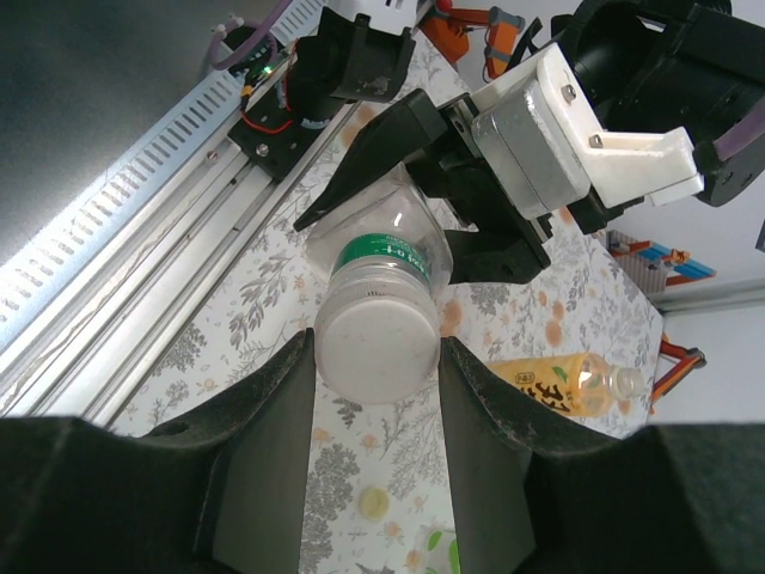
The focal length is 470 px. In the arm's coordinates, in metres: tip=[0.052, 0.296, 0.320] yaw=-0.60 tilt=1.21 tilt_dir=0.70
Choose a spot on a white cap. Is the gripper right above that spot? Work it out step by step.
White cap: at (378, 340)
Where the gripper would land: (379, 345)
Error right in the picture ≈ -0.005 m
Error up in the picture ≈ 0.000 m
Picture right, in the arm's axes = (cos(yaw), sin(yaw)) = (cos(-0.60), sin(-0.60)) = (0.825, -0.565)
Picture up, in the arm's axes = (-sin(yaw), cos(yaw)) = (0.565, 0.825)
Move = error right · picture right + error up · picture up = -0.005 · (0.825, -0.565) + 0.000 · (0.565, 0.825) = (-0.004, 0.003) m
Goal = tip + move = (0.052, 0.296) + (-0.004, 0.003) = (0.048, 0.299) m
Length of the move = √((-0.004)² + 0.003²) = 0.005 m
Lined up (within 0.02 m)? 0.005 < 0.02, so yes
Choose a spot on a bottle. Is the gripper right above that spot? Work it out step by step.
Bottle: at (577, 385)
Where the gripper would land: (379, 345)
Error right in the picture ≈ 0.321 m
Error up in the picture ≈ 0.002 m
Picture right, in the arm's axes = (cos(yaw), sin(yaw)) = (cos(-0.60), sin(-0.60)) = (0.825, -0.565)
Picture up, in the arm's axes = (-sin(yaw), cos(yaw)) = (0.565, 0.825)
Move = error right · picture right + error up · picture up = 0.321 · (0.825, -0.565) + 0.002 · (0.565, 0.825) = (0.266, -0.180) m
Goal = tip + move = (0.052, 0.296) + (0.266, -0.180) = (0.318, 0.116) m
Length of the move = √(0.266² + (-0.180)²) = 0.321 m
Lined up (within 0.02 m)? 0.321 ≥ 0.02, so no
